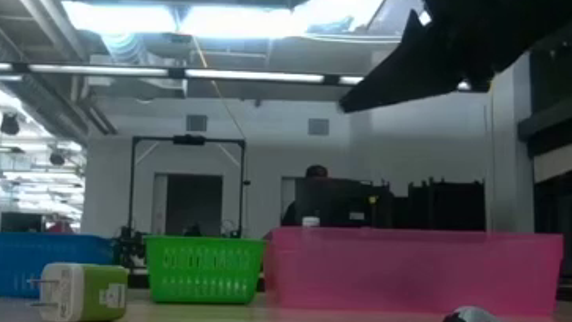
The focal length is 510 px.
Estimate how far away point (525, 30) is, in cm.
32.3
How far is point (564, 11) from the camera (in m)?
0.31
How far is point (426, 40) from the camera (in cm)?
32.6
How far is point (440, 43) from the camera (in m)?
0.33
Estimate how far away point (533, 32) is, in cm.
32.5
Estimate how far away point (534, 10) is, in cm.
31.5
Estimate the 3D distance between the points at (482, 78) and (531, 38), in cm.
9.0
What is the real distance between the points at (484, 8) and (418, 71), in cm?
8.7
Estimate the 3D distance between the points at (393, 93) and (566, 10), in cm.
11.0
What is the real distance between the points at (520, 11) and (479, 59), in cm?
8.0
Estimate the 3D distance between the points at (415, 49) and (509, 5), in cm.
5.9
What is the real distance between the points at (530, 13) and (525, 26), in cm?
0.8
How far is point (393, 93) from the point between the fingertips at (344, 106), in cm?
3.8
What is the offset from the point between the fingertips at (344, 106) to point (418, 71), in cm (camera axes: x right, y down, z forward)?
4.4, -1.7, -3.1
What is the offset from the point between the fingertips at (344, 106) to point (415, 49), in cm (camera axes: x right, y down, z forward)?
4.0, -3.1, -3.5
